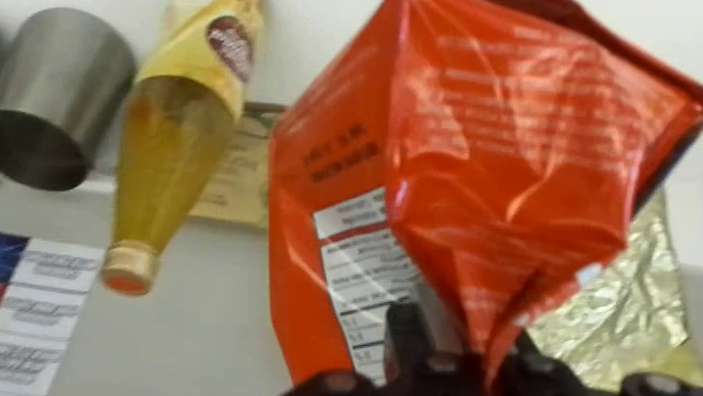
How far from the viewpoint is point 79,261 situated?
602 mm

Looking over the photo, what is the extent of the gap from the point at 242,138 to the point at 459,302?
0.54 m

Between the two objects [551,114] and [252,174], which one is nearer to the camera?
[551,114]

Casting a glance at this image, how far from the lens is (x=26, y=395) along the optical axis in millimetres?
532

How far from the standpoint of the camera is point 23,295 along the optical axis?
57.9cm

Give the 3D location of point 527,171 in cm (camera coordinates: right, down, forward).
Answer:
(3.3, -0.5, 13.9)

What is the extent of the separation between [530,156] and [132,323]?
498 mm

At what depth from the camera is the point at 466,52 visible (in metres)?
0.14

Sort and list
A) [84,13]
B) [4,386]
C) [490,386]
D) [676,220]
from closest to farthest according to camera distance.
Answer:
[490,386], [4,386], [84,13], [676,220]

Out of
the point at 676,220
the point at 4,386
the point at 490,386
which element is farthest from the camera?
the point at 676,220

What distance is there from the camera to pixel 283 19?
605 mm

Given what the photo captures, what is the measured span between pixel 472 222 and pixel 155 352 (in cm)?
47.7

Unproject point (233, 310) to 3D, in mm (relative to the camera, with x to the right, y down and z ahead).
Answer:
(-99, 94, 594)

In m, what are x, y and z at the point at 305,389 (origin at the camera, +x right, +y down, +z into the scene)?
(-0.008, 0.032, 0.117)

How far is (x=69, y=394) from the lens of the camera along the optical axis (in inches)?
21.08

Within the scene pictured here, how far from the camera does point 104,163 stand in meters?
0.64

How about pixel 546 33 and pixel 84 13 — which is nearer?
pixel 546 33

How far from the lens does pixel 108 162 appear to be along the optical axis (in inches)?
25.37

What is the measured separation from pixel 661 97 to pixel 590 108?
14mm

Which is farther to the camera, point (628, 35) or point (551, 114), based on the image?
point (628, 35)

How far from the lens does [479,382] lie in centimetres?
12.3

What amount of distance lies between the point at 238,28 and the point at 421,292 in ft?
1.34
